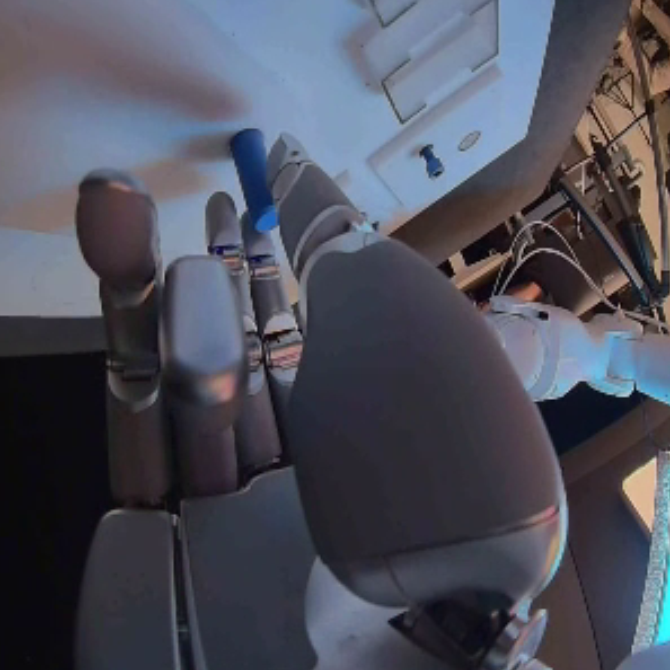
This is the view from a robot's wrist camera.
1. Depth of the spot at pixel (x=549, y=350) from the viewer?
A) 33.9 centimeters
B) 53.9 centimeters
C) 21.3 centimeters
A
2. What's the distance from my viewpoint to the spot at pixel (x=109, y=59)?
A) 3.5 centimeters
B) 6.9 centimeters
B
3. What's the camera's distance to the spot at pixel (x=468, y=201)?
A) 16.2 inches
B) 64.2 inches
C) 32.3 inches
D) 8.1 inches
A
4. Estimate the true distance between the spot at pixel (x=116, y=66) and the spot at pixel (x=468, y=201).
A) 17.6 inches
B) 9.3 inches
A
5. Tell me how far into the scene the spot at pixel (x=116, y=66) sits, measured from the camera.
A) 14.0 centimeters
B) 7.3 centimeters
B
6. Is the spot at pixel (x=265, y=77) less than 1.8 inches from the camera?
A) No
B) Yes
A
